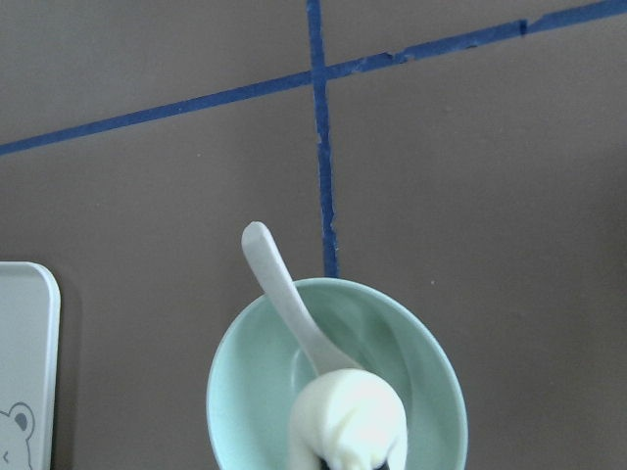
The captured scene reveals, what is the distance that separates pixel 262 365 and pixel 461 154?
17.3cm

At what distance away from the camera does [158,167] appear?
1.145 ft

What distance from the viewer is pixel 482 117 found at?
268 millimetres

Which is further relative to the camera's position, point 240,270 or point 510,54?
point 240,270

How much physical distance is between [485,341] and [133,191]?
0.902ft

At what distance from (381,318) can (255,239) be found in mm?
110

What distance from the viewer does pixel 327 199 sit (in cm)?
29.7

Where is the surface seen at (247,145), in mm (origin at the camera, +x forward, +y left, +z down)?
(322, 48, -63)

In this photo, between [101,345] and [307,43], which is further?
[101,345]

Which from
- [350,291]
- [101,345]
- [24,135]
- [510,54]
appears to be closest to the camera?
[350,291]

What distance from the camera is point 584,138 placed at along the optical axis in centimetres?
24.8

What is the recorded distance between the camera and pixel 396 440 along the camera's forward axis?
164 millimetres

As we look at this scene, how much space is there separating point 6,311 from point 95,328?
0.099 m

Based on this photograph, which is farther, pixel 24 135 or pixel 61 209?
pixel 24 135

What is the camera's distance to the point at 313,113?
0.306 metres

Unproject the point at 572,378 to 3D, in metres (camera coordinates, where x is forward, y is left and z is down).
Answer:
(0.240, -0.137, 0.077)

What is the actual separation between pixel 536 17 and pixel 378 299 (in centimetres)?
19.0

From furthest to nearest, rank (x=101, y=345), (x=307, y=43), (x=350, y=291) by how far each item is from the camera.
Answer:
1. (x=101, y=345)
2. (x=307, y=43)
3. (x=350, y=291)

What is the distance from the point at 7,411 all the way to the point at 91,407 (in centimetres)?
8.9

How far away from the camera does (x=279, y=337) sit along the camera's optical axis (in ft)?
0.873

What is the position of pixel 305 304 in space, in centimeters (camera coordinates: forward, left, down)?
(25.1, 0.5, 3.9)

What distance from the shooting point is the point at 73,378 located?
1.179 feet

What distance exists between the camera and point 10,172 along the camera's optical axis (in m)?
0.408
